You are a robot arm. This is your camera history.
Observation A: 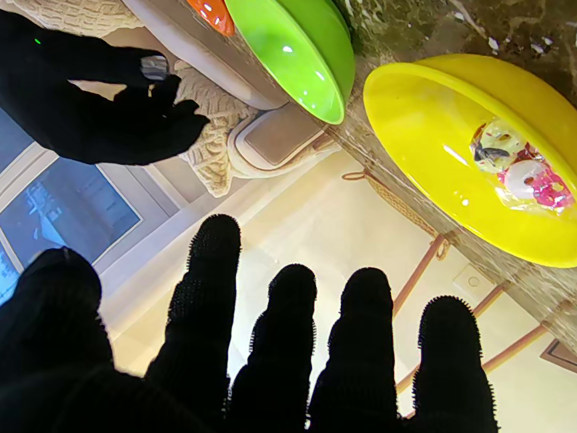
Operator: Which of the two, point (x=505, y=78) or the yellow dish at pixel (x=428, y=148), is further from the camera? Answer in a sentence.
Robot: The yellow dish at pixel (x=428, y=148) is deeper.
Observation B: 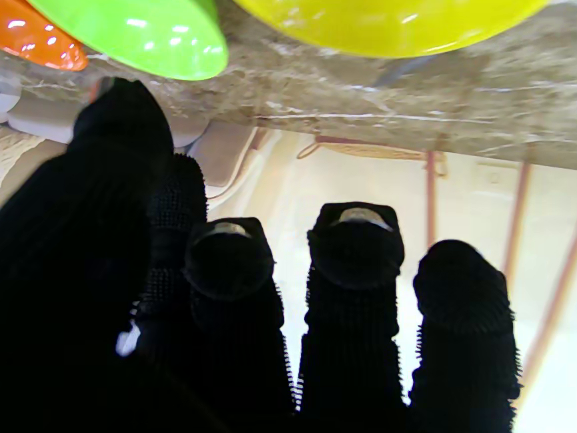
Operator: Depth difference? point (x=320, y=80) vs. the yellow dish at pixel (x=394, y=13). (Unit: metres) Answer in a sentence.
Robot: That's about 0.180 m.
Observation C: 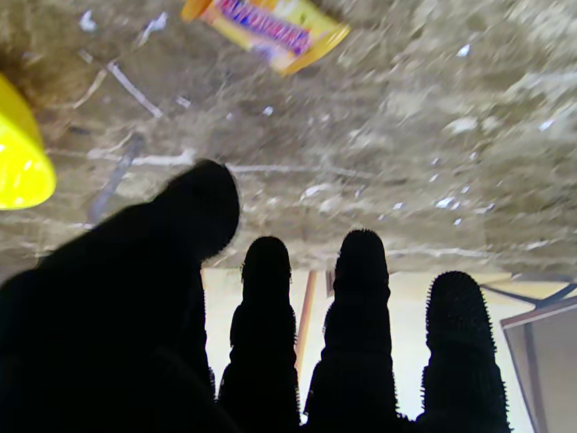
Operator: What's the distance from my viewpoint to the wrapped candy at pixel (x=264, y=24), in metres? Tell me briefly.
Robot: Looks like 0.153 m.
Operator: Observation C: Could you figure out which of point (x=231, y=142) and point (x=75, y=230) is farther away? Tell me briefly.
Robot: point (x=75, y=230)
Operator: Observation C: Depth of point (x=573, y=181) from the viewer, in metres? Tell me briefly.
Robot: 0.273 m.
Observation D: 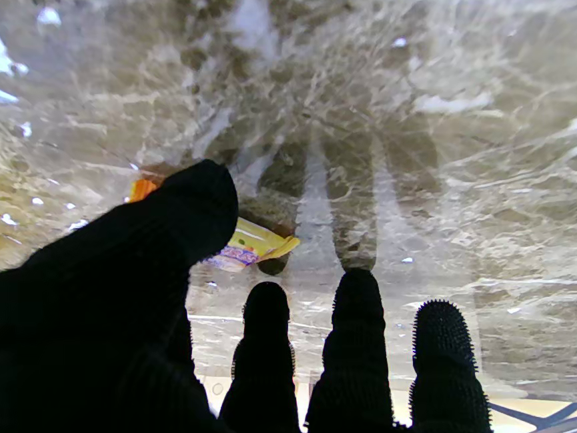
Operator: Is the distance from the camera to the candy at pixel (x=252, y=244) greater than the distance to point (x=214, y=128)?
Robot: yes
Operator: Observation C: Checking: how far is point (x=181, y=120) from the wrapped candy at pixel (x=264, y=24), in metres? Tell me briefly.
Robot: Somewhere around 0.089 m.
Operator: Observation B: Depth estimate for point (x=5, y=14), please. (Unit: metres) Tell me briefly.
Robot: Roughly 0.316 m from the viewpoint.
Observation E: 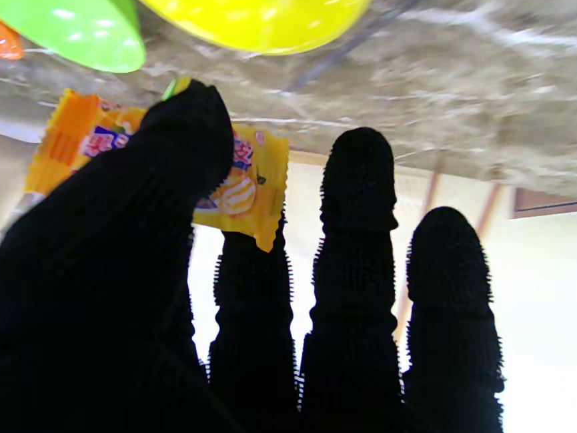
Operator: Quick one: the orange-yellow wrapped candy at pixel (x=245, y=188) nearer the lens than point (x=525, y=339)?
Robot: yes
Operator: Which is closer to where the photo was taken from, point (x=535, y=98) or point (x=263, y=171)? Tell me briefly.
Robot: point (x=263, y=171)
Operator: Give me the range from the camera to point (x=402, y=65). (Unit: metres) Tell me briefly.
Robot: Maybe 0.294 m.
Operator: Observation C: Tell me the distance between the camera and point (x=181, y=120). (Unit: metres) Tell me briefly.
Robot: Estimated at 0.219 m.
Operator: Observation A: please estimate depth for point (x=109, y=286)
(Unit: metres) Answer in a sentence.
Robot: I'd estimate 0.536 m.
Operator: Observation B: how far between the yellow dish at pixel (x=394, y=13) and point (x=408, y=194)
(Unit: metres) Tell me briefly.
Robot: 0.333 m or so.
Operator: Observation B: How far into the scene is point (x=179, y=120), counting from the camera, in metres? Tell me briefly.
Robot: Depth: 0.590 m.
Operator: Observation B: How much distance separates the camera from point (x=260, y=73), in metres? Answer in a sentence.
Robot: It's roughly 0.384 m from the lens.
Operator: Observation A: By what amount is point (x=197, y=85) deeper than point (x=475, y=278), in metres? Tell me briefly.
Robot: by 0.096 m
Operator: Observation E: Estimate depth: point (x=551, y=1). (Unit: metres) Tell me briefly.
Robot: Depth: 0.208 m.
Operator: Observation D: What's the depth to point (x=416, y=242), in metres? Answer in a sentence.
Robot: It's roughly 0.148 m from the lens.
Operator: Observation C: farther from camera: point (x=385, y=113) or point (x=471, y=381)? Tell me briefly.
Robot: Probably point (x=385, y=113).
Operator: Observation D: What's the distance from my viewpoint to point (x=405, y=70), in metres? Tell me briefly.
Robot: Maybe 0.086 m.
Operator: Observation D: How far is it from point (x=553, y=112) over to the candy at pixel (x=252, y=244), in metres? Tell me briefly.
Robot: ~0.099 m
